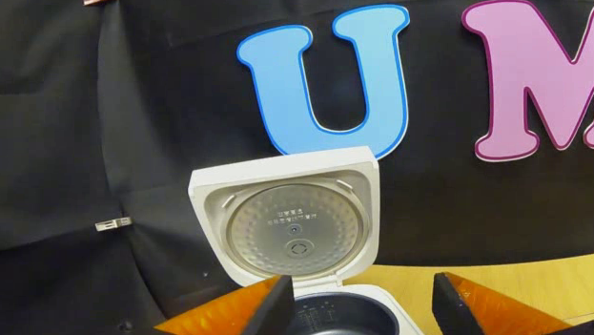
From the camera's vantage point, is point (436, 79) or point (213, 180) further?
point (436, 79)

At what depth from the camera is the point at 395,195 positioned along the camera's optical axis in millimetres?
564

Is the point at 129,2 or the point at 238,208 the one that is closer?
the point at 238,208

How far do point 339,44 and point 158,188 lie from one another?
646 mm

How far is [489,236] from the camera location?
1.754 ft

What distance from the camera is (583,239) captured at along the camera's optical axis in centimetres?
43.1

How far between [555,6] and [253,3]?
0.548m

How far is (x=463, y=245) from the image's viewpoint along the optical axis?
1.879 feet

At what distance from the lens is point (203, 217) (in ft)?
1.214

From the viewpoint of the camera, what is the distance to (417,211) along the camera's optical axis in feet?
1.855

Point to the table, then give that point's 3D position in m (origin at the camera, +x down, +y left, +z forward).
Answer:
(574,286), at (0.315, -0.553, 0.396)

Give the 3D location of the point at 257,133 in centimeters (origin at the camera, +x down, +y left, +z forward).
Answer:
(-7.9, 8.3, 63.1)

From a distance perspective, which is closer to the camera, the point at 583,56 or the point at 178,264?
the point at 583,56

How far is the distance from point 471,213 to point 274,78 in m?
0.487

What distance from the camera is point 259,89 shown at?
1.901 feet

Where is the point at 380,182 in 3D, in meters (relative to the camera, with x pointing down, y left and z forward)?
(0.034, -0.158, 0.562)

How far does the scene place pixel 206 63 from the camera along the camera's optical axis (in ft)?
2.039

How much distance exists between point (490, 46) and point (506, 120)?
5.60 inches
